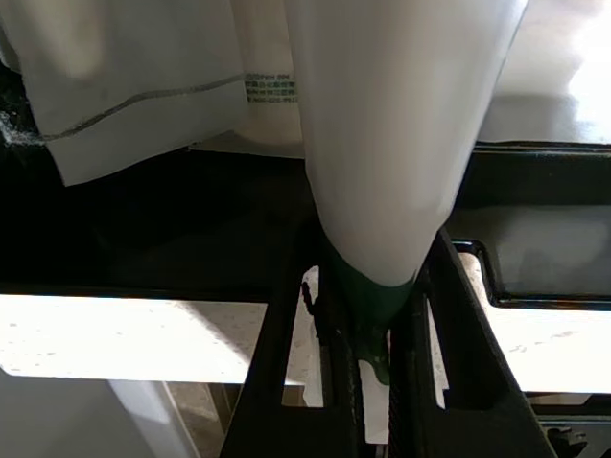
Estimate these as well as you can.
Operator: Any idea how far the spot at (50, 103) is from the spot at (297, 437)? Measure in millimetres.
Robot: Looks like 75 millimetres.
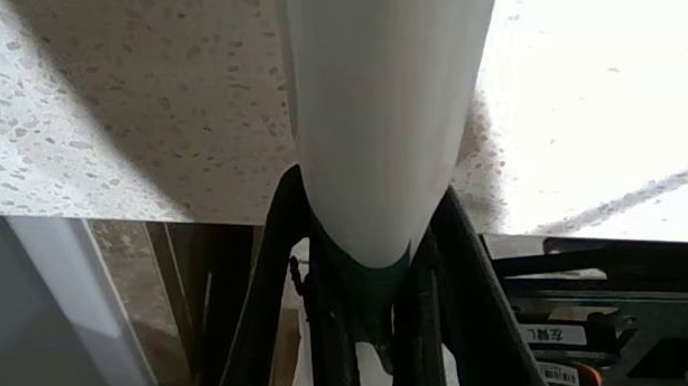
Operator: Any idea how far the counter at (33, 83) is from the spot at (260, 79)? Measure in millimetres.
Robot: Looks like 65 millimetres.
